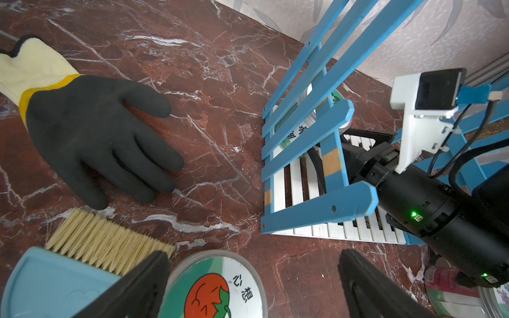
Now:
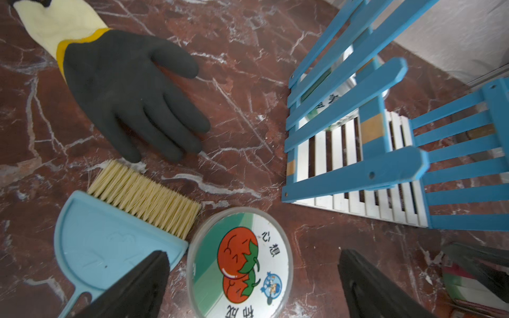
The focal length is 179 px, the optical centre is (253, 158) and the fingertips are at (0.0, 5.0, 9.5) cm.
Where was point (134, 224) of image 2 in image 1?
[98, 278]
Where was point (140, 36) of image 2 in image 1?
[112, 80]
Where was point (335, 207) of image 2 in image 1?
[314, 233]
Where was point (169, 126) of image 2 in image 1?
[140, 167]
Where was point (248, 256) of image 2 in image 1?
[218, 305]
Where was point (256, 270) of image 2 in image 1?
out of view
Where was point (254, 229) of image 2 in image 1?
[225, 273]
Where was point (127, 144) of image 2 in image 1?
[92, 191]
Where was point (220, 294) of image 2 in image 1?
out of view
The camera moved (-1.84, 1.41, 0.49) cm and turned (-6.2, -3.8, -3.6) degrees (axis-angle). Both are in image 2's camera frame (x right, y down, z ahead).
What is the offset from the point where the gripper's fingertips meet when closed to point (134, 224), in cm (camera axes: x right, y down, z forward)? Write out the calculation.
In image 1: (98, 278)
Lens distortion: small
Without the rotation = (98, 278) rotated by (6.2, 3.8, 3.6) degrees = (120, 238)
Disparity in x = 120 - 134 = -14 px
Pixels from centre = 120 - 253 = -133 px
Depth = (focal length * move right - pixels from centre * move ahead) / disparity = (179 * (-1.84) - (-133) * 0.49) / (-14) = (-329.36 - (-65.17)) / (-14) = -264.19 / (-14) = 18.9 cm
Right of the camera ~ -12.6 cm
Down from the camera ~ 6.6 cm
From the fingertips = (right, down, depth) - fingertips = (-12.6, 6.6, 18.9) - (0.0, 5.0, 9.5) = (-12.6, 1.6, 9.4) cm
Between the fingers? no
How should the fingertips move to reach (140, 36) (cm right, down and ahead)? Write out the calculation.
In image 1: (112, 80)
Lens distortion: small, but non-square pixels can throw off triangulation
Depth by eye ~ 22.1 cm
Right of the camera ~ -14.0 cm
Down from the camera ~ -14.1 cm
From the fingertips = (right, down, depth) - fingertips = (-14.0, -14.1, 22.1) - (0.0, 5.0, 9.5) = (-14.0, -19.1, 12.6) cm
Between the fingers? no
